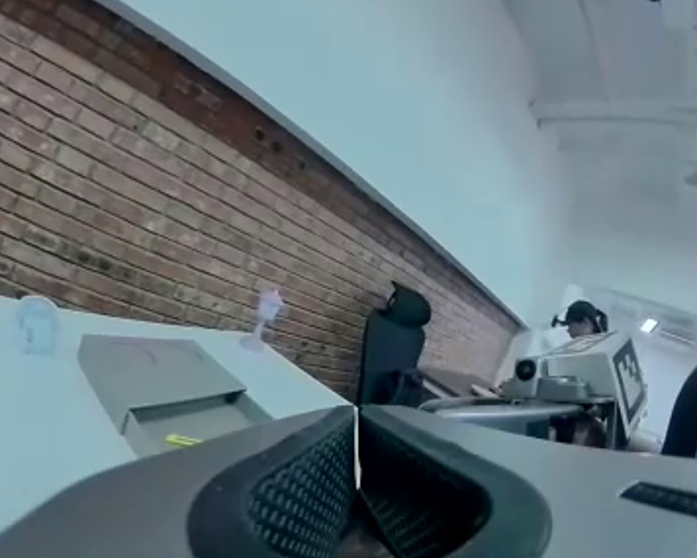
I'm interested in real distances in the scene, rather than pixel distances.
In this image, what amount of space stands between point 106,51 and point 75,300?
0.716 metres

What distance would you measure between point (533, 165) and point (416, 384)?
1932 millimetres

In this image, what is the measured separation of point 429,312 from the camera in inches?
56.74

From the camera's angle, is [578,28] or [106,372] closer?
[106,372]

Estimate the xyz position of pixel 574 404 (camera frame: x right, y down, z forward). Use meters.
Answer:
(0.155, 0.088, 0.167)

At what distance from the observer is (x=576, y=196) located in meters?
2.916

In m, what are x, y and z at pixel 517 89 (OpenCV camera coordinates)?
(1.151, -1.279, 1.618)

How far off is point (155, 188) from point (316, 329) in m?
0.827

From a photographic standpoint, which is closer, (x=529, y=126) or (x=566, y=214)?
(x=529, y=126)

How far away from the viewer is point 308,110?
0.848 metres

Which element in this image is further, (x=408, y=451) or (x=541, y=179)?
(x=541, y=179)

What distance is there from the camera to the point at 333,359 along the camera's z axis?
54.51 inches

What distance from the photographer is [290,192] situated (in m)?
1.034

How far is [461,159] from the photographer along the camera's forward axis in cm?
139.6

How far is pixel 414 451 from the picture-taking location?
7.7 centimetres

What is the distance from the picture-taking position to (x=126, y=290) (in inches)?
30.63

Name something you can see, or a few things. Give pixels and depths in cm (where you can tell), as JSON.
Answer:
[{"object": "box", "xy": [143, 371], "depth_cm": 39.4}, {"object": "knife", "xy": [185, 441]}]

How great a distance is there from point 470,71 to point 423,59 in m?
0.406
